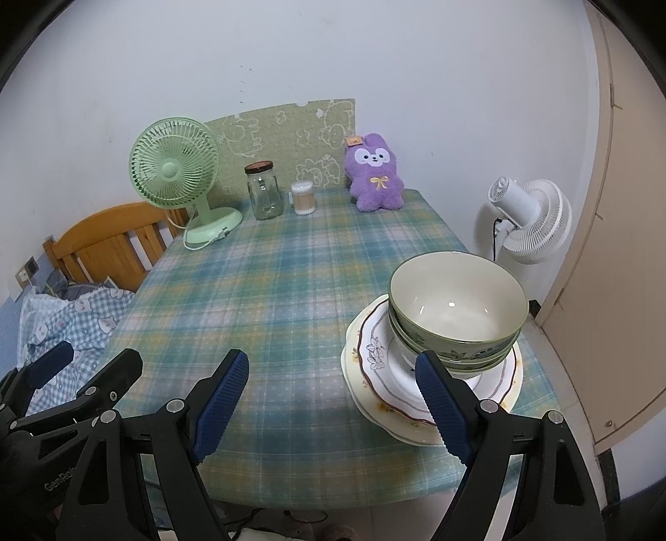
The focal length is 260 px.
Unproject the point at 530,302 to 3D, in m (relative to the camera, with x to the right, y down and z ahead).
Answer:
(1.142, 0.098, 1.145)

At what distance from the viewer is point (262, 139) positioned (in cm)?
61.1

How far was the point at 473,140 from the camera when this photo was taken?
615 mm

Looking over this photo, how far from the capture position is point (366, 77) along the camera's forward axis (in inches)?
20.03

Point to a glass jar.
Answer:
(263, 192)

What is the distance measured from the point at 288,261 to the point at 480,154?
2.283ft

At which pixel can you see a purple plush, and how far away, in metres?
(375, 175), 0.574 metres

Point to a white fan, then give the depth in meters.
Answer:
(529, 221), 0.571 meters

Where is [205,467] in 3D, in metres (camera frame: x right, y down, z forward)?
(-0.137, 0.199, 0.202)

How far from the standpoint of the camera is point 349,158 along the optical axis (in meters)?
0.599

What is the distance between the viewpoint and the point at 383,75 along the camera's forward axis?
50.5 cm

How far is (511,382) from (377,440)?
15.0 cm

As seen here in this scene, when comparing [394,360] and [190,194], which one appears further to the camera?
[190,194]

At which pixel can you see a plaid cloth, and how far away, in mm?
[271, 291], 414 mm

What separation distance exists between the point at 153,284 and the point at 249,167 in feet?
1.150

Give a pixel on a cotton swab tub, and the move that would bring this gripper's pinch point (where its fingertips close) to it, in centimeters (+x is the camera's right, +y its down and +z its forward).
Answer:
(303, 199), offset (-6.9, -24.6, 46.9)

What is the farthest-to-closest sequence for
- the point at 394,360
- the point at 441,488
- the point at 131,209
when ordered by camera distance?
1. the point at 131,209
2. the point at 394,360
3. the point at 441,488

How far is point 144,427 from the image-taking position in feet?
0.194

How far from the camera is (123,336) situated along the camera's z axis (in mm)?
352

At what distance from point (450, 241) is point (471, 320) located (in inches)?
12.43

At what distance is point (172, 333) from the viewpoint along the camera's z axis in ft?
1.172

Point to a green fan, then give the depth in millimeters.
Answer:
(179, 175), 428 millimeters

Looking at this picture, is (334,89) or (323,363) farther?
(334,89)
